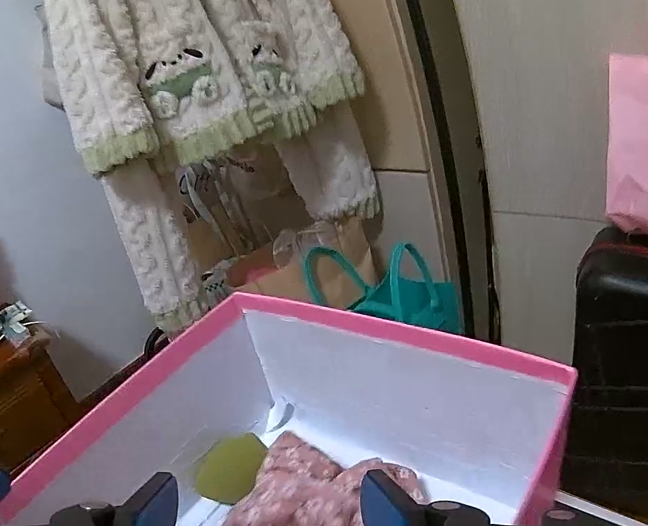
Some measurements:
<question>Estimate the camera's range to the point at (618, 431).</question>
<answer>74.4 centimeters</answer>
<question>From where this photo was taken, how far away is the point at (134, 39)?</question>
<answer>76.2 centimeters</answer>
<question>Pick the nearer of the point at (164, 155) and the point at (102, 201).</question>
<answer>The point at (164, 155)</answer>
